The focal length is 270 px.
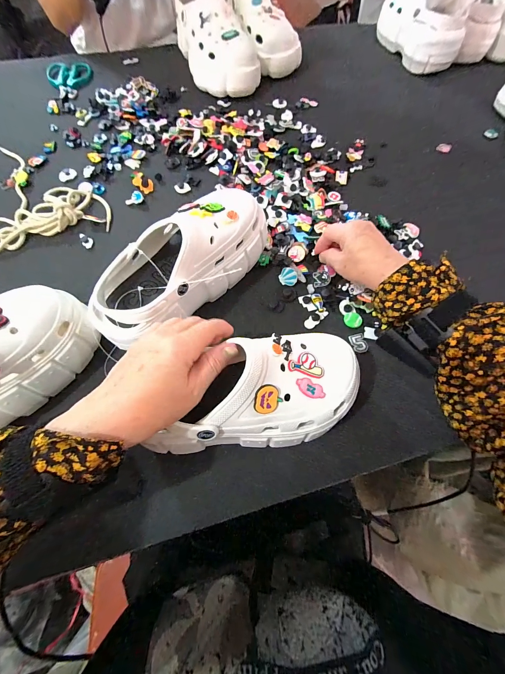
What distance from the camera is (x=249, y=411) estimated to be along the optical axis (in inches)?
9.69

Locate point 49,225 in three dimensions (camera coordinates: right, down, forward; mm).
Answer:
(-311, -171, 421)

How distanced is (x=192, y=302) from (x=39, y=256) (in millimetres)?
279

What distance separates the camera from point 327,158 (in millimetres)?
508

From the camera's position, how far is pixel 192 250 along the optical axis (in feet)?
0.95

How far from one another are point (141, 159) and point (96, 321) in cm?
36.2

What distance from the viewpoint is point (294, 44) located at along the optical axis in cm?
58.7

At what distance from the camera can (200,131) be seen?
51.7 cm

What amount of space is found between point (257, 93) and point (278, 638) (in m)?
0.85

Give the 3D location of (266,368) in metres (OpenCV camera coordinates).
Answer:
(0.013, 0.028, 0.244)

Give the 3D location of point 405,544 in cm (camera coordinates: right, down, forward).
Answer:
(42.2, 56.9, 75.5)

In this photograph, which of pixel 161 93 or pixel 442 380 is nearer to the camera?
pixel 442 380

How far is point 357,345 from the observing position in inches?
14.29

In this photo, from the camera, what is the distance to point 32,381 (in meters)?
0.30

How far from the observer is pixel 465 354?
0.821 ft

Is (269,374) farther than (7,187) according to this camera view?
No

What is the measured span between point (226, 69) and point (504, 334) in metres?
0.66

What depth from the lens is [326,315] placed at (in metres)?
0.38

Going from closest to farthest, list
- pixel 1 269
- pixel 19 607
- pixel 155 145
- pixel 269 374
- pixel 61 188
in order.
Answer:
1. pixel 269 374
2. pixel 1 269
3. pixel 61 188
4. pixel 155 145
5. pixel 19 607

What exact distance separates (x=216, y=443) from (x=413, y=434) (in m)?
0.73

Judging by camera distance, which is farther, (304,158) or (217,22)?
(217,22)

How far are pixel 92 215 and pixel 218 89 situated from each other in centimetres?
37.7

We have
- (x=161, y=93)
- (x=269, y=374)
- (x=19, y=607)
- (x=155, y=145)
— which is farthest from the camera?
(x=19, y=607)
